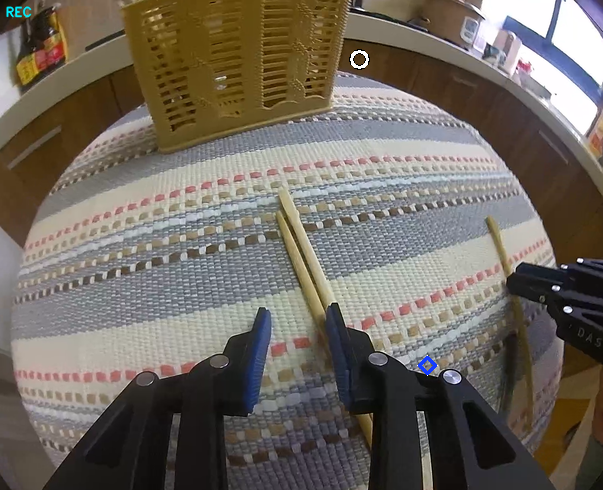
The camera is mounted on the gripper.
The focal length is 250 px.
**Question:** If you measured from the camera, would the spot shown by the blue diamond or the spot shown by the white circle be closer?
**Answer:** The closer one is the spot shown by the blue diamond.

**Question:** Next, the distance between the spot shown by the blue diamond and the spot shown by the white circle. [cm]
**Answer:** Straight line: 48.3 cm.

